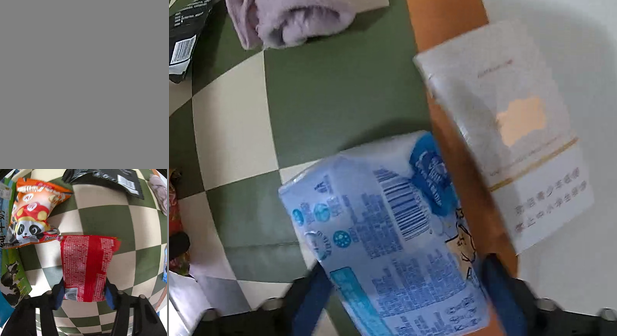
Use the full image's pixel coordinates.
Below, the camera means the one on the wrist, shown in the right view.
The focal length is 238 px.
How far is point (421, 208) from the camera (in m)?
0.082
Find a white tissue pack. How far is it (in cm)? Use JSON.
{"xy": [510, 133], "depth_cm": 10.2}
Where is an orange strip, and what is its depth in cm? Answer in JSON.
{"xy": [441, 9], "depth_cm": 9.0}
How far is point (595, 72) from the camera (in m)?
0.091
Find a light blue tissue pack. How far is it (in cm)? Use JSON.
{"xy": [386, 240], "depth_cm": 8.2}
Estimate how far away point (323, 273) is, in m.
0.089
